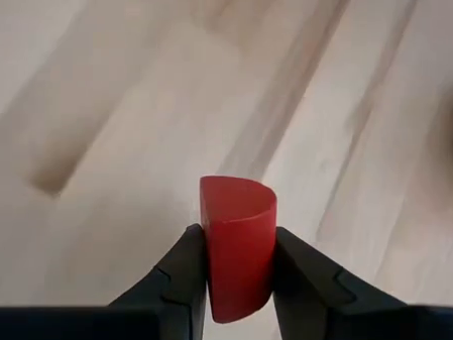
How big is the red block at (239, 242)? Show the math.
Real size: about 3.9 cm
Endpoints: (237, 177), (242, 317)
Size in the image = sqrt((242 - 237)^2 + (317 - 177)^2) = 140 px
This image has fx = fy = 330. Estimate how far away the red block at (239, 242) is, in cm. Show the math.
Distance from the camera = focal length * real size / size in the image = 330 * 3.9 / 140 = 9.2 cm
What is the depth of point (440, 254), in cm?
21.5
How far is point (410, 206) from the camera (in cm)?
21.5
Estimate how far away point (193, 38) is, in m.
0.200
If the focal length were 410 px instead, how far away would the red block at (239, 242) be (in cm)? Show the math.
Distance from the camera = focal length * real size / size in the image = 410 * 3.9 / 140 = 11.4 cm
